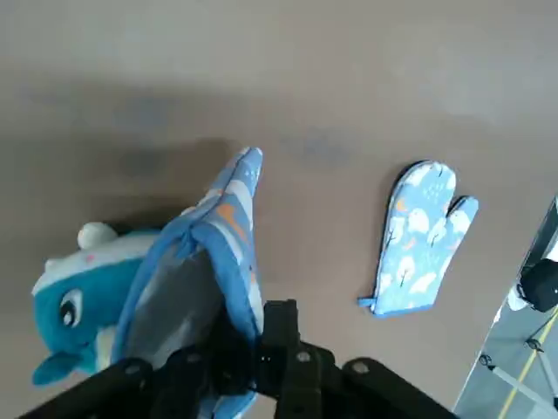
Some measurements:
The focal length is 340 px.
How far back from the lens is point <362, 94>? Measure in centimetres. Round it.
41 centimetres
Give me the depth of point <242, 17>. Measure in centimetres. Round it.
34 centimetres
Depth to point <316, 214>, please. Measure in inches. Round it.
18 inches
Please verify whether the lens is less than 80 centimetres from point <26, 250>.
Yes
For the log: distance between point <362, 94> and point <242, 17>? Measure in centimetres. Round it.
17 centimetres
